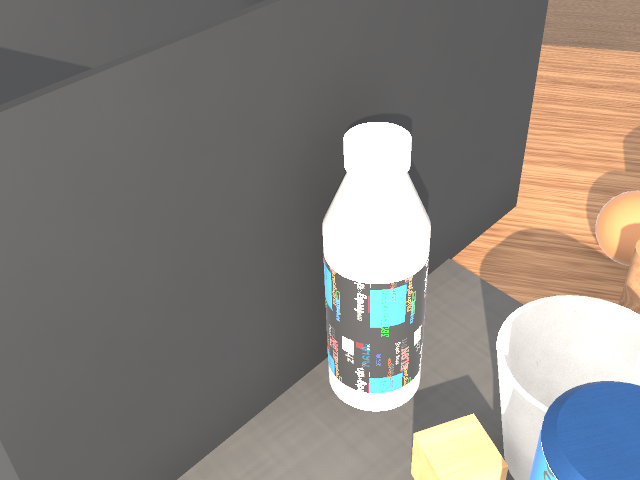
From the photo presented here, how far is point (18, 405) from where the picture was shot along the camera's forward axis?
0.905 feet

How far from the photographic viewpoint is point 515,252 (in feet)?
1.658

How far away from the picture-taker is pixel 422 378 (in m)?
0.417

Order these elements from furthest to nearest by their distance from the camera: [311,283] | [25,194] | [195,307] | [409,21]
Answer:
[311,283]
[409,21]
[195,307]
[25,194]

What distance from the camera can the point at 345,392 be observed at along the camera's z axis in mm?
400

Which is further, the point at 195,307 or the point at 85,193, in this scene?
the point at 195,307

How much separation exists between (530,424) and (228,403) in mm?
150

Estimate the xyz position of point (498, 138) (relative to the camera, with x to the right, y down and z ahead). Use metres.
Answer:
(0.116, -0.066, 0.479)

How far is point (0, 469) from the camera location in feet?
1.058

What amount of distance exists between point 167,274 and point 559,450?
0.167 m

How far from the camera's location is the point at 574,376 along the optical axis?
0.375m

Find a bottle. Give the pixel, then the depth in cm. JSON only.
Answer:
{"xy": [376, 271], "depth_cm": 33.8}

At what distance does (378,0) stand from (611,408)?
20.1 cm

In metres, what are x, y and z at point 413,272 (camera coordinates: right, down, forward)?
(0.044, 0.015, 0.346)

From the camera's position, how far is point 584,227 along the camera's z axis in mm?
524

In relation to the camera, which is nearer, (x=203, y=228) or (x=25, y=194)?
(x=25, y=194)

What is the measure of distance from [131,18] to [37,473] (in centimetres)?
35.2

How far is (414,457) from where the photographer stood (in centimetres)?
35.7
